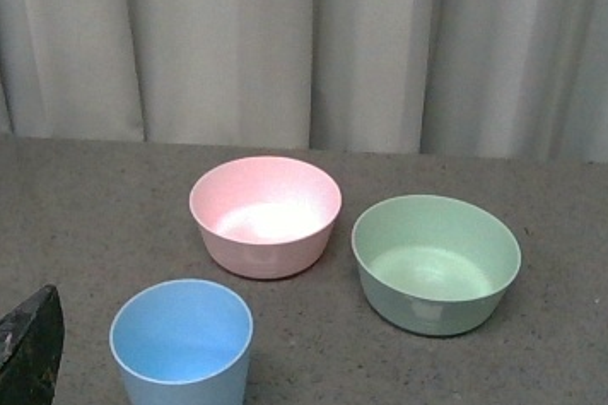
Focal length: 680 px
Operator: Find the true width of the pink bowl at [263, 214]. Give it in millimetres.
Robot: 113 millimetres
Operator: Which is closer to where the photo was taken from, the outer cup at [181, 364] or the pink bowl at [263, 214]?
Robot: the outer cup
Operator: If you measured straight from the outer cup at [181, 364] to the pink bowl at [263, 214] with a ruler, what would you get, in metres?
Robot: 0.191 metres
